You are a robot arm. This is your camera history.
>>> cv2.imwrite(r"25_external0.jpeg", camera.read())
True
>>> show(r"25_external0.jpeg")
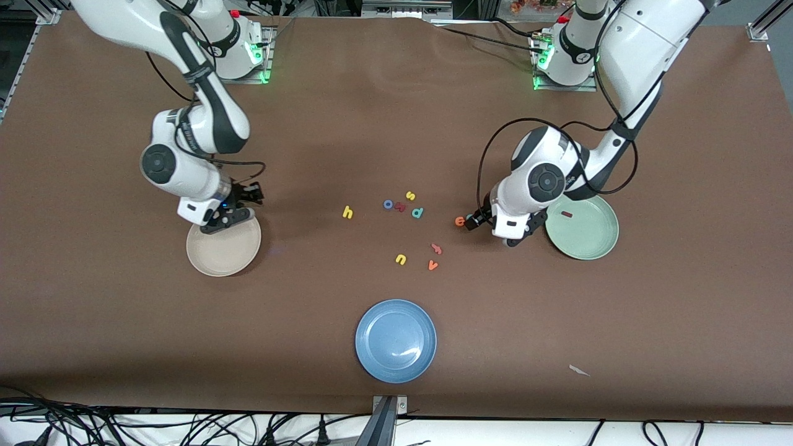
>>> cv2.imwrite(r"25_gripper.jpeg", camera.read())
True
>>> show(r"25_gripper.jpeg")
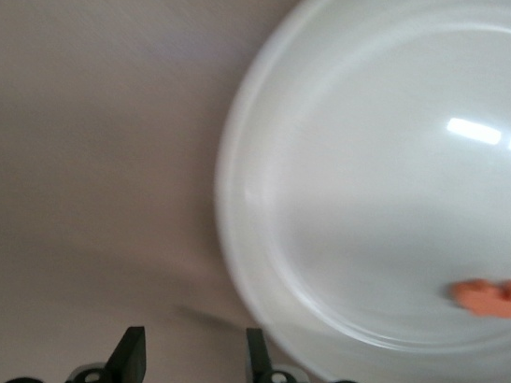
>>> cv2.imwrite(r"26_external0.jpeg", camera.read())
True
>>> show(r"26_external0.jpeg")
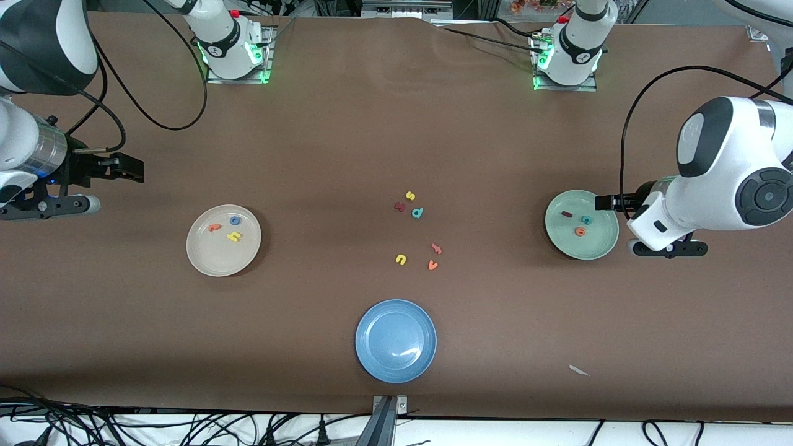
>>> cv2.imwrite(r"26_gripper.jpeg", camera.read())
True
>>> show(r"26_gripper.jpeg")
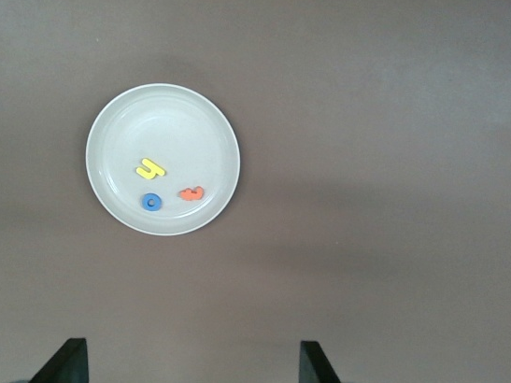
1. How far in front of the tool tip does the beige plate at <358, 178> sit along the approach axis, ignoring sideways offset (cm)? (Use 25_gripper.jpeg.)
0.8 cm.
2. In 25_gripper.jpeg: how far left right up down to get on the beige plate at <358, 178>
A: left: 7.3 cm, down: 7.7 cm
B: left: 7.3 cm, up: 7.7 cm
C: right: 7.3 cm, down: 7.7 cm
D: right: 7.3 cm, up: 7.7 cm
D
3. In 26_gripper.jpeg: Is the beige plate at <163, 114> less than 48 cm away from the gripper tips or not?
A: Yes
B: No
A
